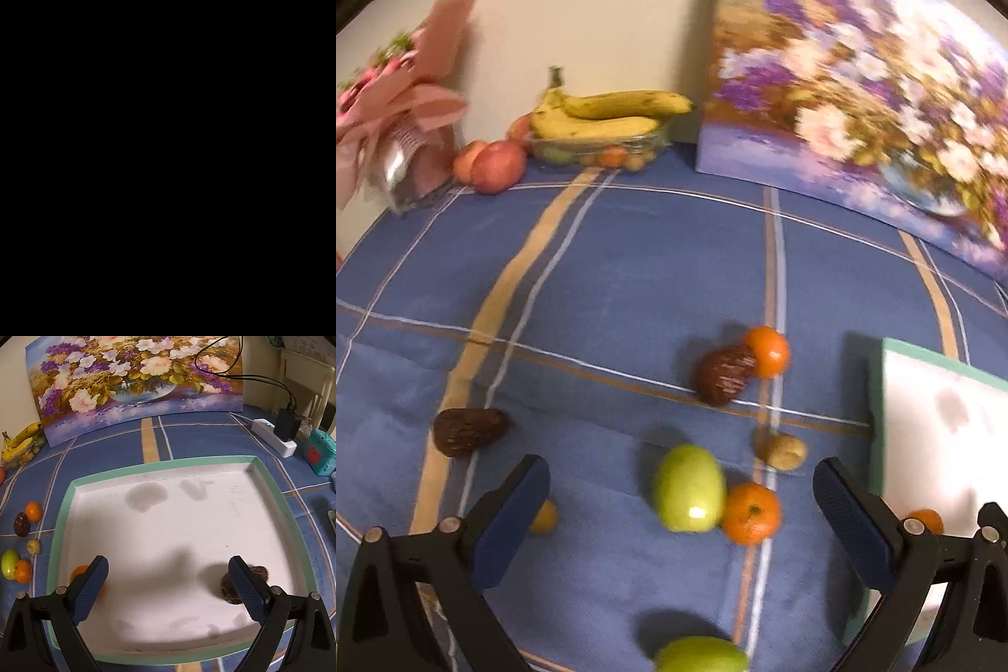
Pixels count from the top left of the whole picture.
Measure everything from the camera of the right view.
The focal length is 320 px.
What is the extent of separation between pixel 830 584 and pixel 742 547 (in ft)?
0.230

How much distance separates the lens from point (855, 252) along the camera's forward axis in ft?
0.977

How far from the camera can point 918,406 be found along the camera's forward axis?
204 mm

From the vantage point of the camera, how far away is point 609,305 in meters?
0.244

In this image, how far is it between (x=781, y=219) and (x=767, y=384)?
0.199 metres

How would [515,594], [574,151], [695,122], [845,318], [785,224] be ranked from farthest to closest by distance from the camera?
1. [695,122]
2. [574,151]
3. [785,224]
4. [845,318]
5. [515,594]

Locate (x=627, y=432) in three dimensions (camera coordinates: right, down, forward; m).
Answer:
(-0.028, 0.061, 0.192)

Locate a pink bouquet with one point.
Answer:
(394, 119)

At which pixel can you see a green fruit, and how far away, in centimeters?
[688,488], 14.5 centimeters

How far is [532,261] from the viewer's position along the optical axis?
0.269 metres

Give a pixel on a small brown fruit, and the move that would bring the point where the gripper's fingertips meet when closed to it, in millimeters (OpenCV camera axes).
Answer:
(780,451), offset (63, 22, 45)

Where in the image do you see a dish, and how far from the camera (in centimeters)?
(592,154), 35.4 centimeters

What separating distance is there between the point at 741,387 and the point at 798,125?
1.061 feet

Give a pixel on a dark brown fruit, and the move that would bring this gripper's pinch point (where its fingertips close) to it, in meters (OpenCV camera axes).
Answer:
(723, 375), offset (0.028, -0.023, 0.057)

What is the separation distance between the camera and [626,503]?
0.168 meters

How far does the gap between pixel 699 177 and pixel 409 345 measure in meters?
0.367

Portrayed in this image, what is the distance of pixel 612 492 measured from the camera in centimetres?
17.1

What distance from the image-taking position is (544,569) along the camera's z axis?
141 millimetres

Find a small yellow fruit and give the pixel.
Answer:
(543,516)

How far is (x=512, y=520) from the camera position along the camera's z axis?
0.070m

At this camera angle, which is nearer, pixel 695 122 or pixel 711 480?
pixel 711 480

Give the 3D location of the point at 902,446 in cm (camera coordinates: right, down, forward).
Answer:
(18.0, 8.2, 18.6)

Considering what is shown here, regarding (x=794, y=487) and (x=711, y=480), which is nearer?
(x=711, y=480)
